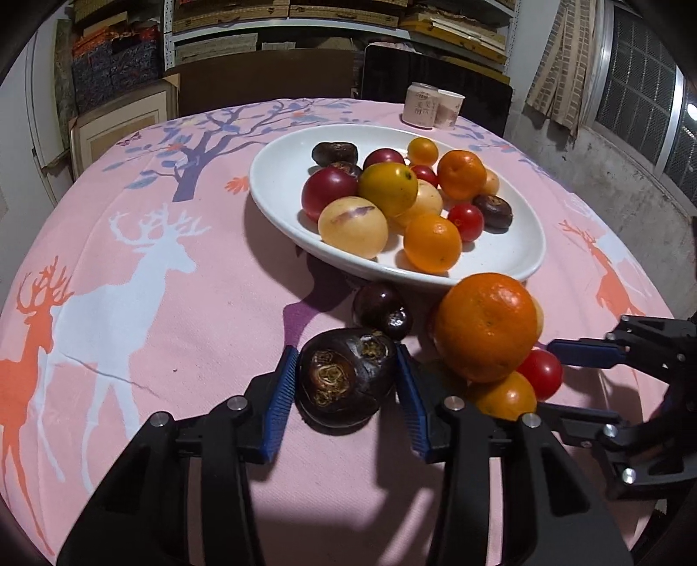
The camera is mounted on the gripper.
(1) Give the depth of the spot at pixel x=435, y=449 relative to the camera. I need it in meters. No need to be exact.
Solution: 0.06 meters
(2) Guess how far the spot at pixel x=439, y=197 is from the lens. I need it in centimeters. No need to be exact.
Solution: 18 centimeters
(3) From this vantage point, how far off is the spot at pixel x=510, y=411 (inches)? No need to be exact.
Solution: 4 inches
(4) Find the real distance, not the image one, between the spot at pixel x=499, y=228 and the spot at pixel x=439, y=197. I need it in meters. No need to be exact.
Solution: 0.08 meters
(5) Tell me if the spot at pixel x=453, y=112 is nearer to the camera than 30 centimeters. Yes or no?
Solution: no
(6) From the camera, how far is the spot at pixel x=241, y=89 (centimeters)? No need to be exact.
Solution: 91 centimeters
